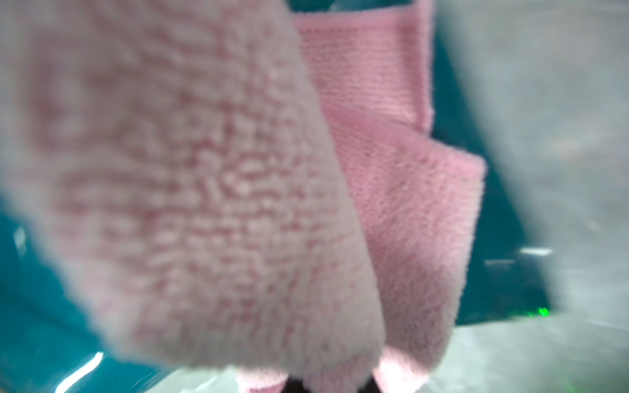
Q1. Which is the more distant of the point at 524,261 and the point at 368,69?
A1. The point at 524,261.

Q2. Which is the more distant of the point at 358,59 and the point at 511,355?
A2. The point at 511,355.

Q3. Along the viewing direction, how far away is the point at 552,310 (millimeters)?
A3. 93 mm.

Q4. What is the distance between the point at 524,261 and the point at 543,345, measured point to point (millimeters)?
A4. 41 mm.

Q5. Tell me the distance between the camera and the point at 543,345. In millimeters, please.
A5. 98 mm.

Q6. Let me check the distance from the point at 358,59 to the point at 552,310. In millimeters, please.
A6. 123 mm.

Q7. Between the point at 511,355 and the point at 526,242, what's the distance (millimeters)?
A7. 55 mm.

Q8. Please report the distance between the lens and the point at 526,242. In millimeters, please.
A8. 88 mm.

